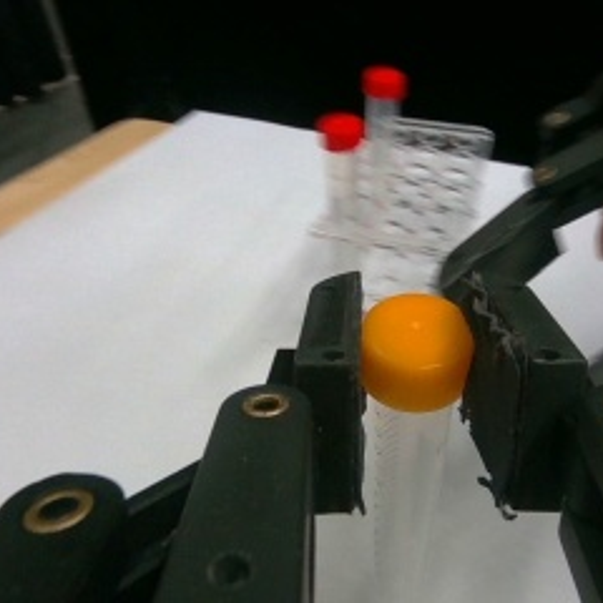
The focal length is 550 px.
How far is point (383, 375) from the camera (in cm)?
8.5
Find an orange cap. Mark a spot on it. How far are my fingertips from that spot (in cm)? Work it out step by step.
Where the fingertips would meet: pixel (410, 338), depth ≈ 11.4 cm
Orange cap: pixel (418, 345), depth ≈ 8.4 cm
Ahead = object depth - fingertip depth = 8.4 - 11.4 = -3.0 cm
Right of the fingertips ≈ -0.1 cm
Down from the fingertips ≈ -0.1 cm
Total distance = √(ahead² + right² + down²) = √((-3.0)² + (-0.1)² + (-0.1)²) = 3.0 cm
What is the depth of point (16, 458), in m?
0.265
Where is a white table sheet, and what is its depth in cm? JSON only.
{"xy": [56, 363], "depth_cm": 31.4}
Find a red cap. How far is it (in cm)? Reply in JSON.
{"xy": [385, 81], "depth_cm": 31.3}
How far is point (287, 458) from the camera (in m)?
0.062
